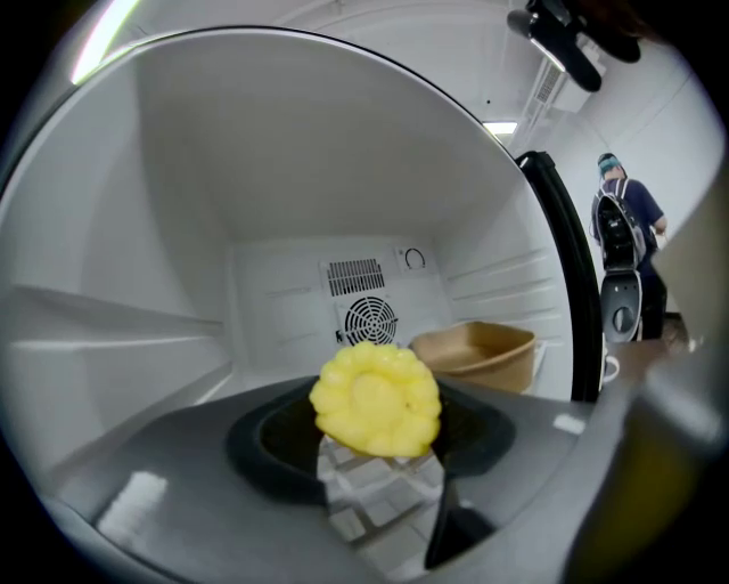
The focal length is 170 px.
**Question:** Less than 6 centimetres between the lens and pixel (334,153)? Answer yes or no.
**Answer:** no

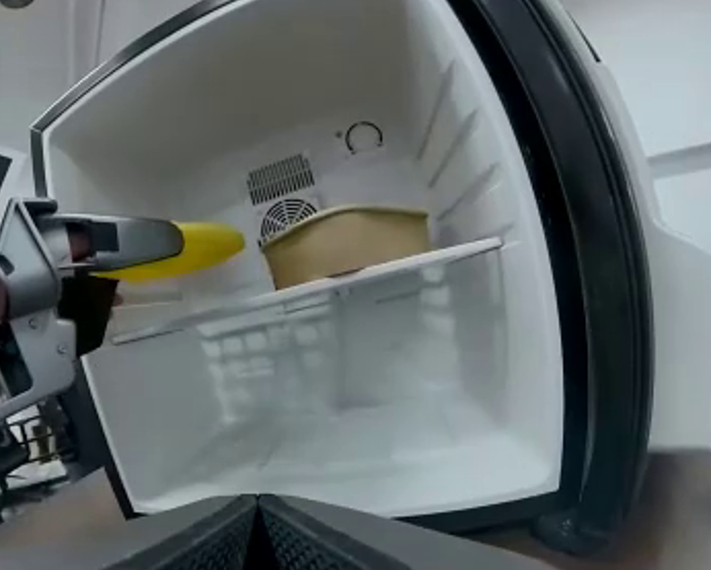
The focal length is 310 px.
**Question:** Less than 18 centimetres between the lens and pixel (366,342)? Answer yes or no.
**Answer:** no

